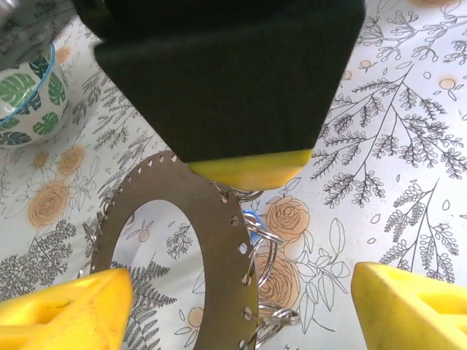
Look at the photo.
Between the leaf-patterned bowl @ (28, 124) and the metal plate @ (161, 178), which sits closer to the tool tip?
The metal plate sits closer.

